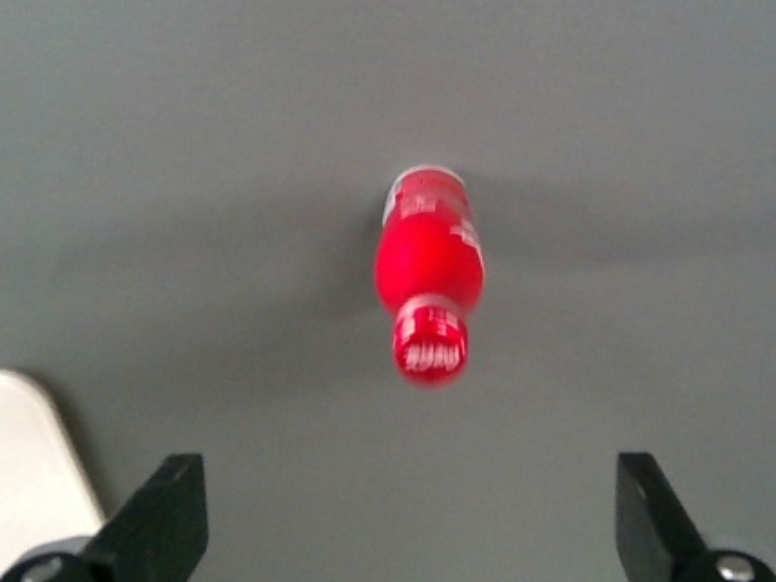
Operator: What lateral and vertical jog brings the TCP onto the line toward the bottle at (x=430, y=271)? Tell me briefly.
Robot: I'd say 0 cm right and 2 cm up.
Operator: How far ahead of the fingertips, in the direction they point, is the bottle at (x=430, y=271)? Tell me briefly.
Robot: 14 cm more.
